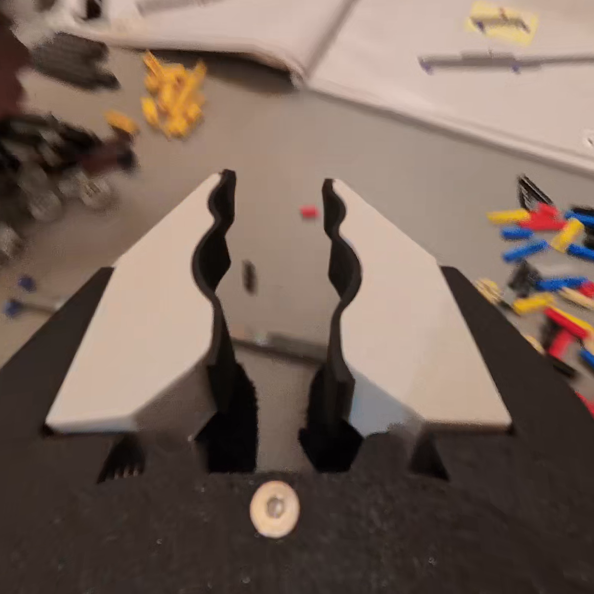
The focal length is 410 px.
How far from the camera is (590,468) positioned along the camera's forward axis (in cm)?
6.4

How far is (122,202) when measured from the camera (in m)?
0.259

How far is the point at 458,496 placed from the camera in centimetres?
5.7

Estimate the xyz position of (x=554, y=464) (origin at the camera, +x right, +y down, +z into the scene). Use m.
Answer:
(0.036, 0.022, 0.064)

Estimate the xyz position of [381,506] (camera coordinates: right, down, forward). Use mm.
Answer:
(10, 24, 56)

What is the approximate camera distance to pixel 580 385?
20.8 cm

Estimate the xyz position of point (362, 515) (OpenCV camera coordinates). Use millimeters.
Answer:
(8, 25, 55)

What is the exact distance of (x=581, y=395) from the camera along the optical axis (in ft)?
0.678

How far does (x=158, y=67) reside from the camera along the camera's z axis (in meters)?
0.284

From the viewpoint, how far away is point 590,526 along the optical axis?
0.059 metres

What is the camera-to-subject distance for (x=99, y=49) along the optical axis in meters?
0.296

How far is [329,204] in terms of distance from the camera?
12.1 cm
